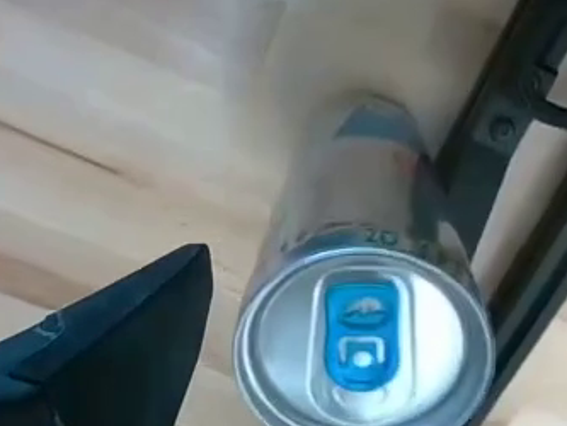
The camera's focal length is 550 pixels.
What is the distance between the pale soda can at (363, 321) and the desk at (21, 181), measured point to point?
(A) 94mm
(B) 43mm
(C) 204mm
C
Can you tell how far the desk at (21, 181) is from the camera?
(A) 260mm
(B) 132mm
A
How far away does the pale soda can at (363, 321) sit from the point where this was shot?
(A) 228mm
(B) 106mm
B
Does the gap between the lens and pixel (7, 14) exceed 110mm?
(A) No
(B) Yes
B
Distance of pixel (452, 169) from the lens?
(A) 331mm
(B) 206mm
B
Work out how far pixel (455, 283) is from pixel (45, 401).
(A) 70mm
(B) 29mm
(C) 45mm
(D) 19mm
A
